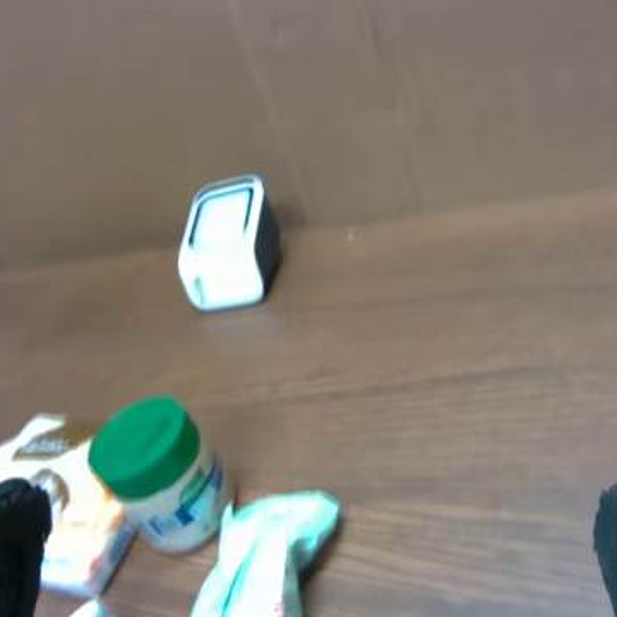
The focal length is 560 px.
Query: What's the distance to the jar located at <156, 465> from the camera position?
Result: About 32.1 cm.
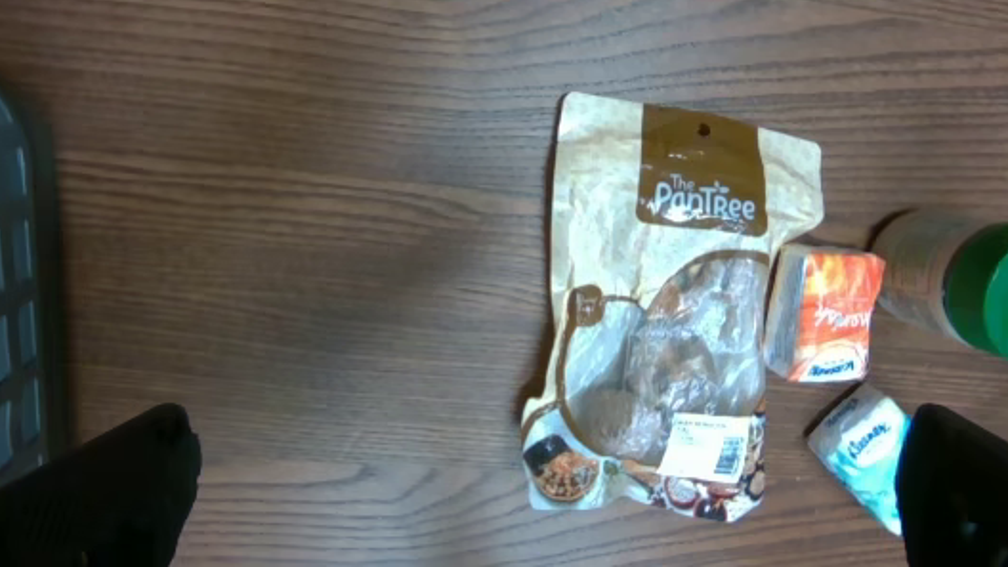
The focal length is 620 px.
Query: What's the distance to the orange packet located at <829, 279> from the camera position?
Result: About 33.3 cm.
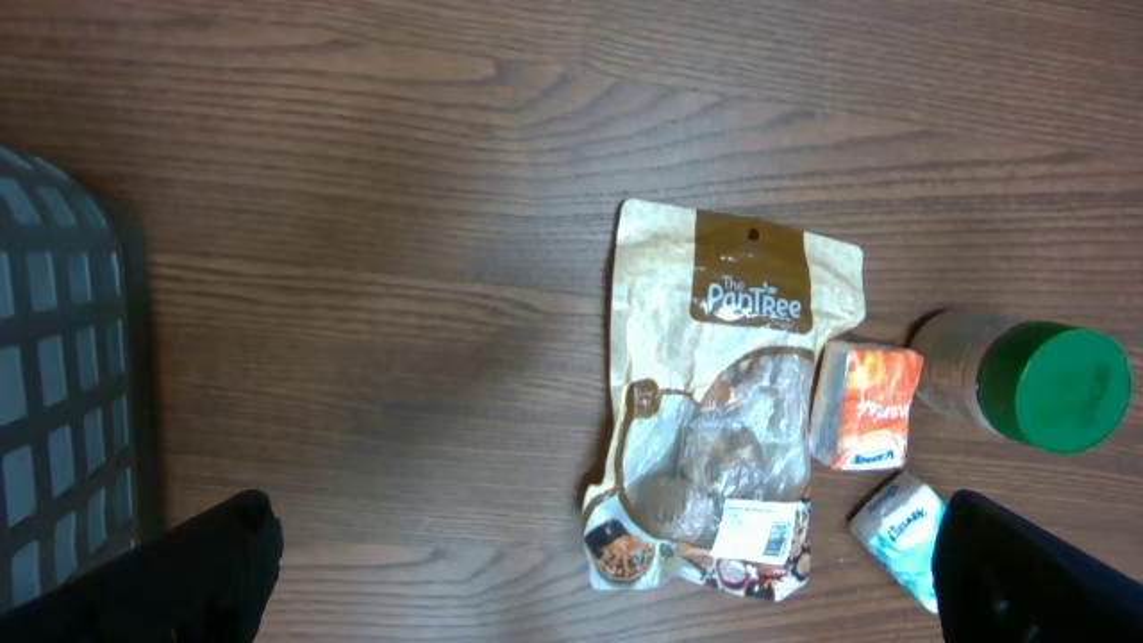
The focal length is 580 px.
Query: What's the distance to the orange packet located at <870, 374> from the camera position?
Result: About 33.3 cm.
